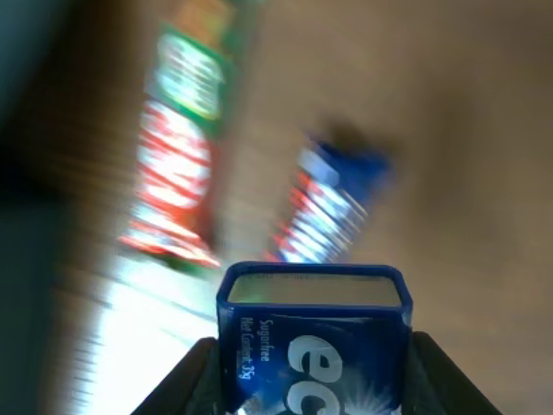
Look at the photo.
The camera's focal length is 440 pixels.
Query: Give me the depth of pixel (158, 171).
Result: 0.197 meters
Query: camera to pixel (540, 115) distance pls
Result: 0.190 meters
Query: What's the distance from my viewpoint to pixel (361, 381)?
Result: 0.085 meters
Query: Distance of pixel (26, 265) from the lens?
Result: 0.209 meters
